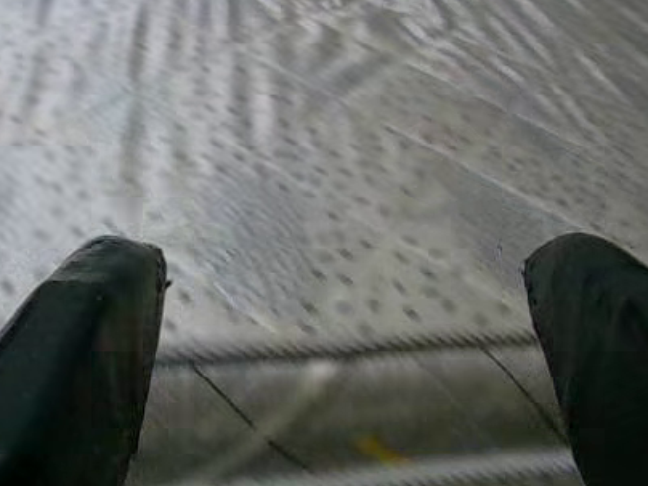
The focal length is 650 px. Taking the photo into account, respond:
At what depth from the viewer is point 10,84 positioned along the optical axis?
389mm

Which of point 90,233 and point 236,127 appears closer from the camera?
point 90,233

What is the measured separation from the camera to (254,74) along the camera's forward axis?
457 millimetres

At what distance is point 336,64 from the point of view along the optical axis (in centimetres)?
49.2

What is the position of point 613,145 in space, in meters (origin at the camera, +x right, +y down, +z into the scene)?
(0.218, -0.074, 0.497)

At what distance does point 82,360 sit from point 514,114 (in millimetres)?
474

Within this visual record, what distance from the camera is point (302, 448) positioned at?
30.1cm

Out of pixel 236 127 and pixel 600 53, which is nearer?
pixel 236 127

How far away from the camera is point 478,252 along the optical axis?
1.215ft

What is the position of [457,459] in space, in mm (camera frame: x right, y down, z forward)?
(67, 108, 333)

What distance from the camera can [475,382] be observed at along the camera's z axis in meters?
0.319

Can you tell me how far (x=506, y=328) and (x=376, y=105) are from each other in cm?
19.7

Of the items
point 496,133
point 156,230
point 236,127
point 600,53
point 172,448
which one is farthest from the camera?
point 600,53

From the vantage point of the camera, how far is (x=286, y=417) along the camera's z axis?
0.959 ft

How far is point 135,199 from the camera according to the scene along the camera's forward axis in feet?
1.117

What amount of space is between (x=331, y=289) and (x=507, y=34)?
39.3 centimetres

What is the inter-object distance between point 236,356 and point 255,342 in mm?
12

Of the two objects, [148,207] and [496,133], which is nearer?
[148,207]

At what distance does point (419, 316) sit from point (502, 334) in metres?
0.043

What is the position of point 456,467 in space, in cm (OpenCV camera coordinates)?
(6.6, 11.2, 33.4)

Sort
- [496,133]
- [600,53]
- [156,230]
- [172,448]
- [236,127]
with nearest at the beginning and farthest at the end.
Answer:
[172,448]
[156,230]
[236,127]
[496,133]
[600,53]

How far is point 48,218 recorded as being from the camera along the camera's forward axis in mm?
317

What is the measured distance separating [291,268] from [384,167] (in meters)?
0.113
